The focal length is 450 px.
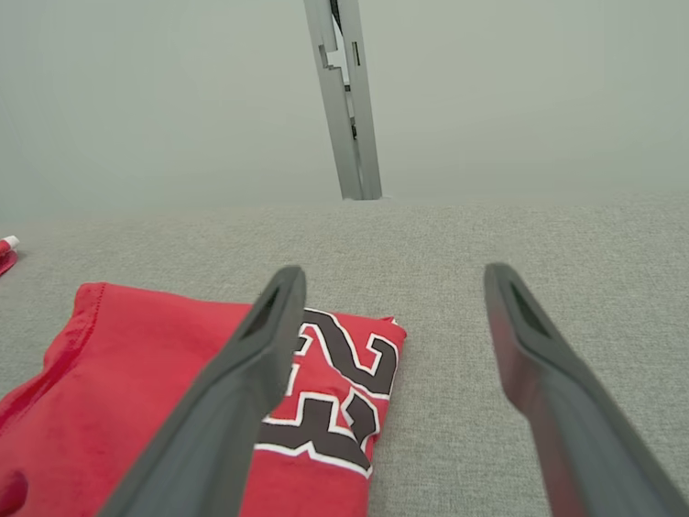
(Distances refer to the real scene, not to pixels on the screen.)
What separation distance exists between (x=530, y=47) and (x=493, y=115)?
4.37 inches

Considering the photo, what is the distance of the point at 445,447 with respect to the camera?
0.223 m

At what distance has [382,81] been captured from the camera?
2.338 feet

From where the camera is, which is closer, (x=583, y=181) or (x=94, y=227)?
(x=94, y=227)

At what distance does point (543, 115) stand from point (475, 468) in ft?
2.032

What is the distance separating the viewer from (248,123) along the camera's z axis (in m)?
0.807

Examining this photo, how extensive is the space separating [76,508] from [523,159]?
71.7 centimetres

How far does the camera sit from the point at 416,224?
0.423 metres

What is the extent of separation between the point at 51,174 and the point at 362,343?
97.6 cm

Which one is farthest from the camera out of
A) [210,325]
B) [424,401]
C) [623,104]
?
[623,104]

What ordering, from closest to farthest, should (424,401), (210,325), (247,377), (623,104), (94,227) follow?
(247,377), (424,401), (210,325), (94,227), (623,104)

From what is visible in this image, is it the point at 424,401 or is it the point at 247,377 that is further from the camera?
the point at 424,401

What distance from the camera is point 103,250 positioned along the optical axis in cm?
47.9

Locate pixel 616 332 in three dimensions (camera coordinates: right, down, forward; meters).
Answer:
(0.165, 0.045, 0.264)

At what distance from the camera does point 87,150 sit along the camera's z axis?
0.921m

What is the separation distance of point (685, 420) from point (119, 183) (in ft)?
3.254

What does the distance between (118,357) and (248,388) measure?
0.235 m

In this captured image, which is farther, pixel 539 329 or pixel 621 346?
pixel 621 346

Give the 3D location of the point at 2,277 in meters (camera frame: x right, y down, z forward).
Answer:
(-0.339, 0.018, 0.467)

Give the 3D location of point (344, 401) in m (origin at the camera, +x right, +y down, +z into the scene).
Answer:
(0.000, 0.068, 0.217)

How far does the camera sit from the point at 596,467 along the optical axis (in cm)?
6.2

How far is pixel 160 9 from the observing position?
2.420ft

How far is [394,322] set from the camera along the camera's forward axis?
28.2 centimetres
